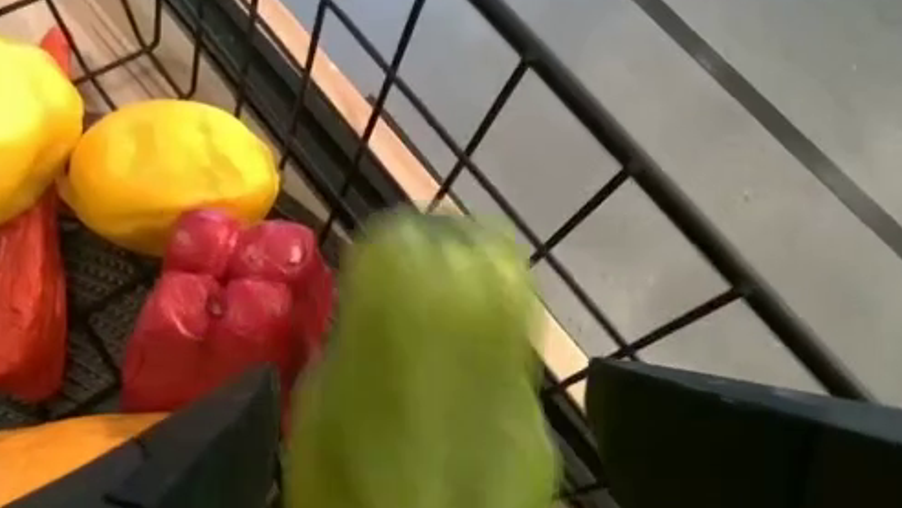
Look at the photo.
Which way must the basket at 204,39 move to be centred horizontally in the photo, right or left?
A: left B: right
B: right
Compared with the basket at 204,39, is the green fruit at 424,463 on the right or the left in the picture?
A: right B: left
A: right
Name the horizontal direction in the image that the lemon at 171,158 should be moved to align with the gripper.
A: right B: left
A: right
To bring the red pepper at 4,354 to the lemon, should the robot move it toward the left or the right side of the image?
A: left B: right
B: right
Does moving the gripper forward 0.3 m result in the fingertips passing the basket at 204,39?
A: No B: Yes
B: Yes
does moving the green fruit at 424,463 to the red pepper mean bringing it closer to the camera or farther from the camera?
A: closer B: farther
B: farther
